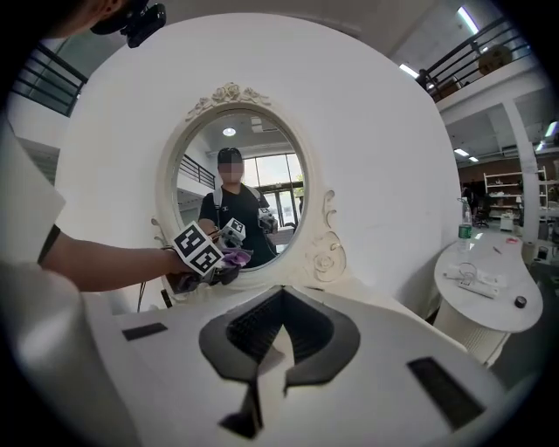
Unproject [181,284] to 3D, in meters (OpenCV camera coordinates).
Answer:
(-0.225, 0.138, 0.236)

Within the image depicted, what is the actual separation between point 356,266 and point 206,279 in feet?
1.591

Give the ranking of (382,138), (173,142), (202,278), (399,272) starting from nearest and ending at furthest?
(202,278), (173,142), (382,138), (399,272)

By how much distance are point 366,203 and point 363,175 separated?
100mm

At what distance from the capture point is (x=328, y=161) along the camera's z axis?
0.388 meters

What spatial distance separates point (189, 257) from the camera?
0.662ft

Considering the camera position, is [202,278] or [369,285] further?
[369,285]

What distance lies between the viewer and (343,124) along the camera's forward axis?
1.284ft

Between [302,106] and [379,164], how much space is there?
1.170ft

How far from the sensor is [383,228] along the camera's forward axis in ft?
1.480

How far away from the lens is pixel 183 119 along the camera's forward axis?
32.1 centimetres

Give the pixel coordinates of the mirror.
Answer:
[234,187]

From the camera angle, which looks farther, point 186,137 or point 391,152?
point 391,152

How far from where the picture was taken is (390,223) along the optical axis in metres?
0.454

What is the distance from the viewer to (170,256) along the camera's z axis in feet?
0.738

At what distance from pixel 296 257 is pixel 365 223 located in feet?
0.915

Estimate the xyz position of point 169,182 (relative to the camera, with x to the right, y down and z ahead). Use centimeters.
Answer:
(-37.3, -13.1, 35.1)

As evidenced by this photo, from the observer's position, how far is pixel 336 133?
0.388 meters
